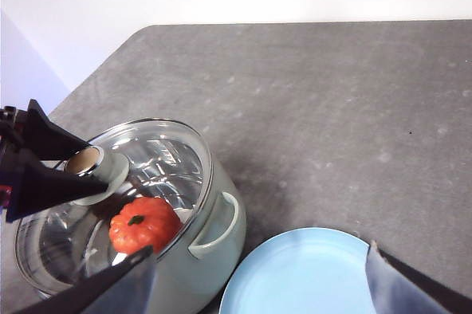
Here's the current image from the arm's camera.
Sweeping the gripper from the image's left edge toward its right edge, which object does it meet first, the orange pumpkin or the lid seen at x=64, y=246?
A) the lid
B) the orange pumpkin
A)

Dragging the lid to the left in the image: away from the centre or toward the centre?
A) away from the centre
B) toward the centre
A)

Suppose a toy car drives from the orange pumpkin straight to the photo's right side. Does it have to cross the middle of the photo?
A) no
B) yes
B)

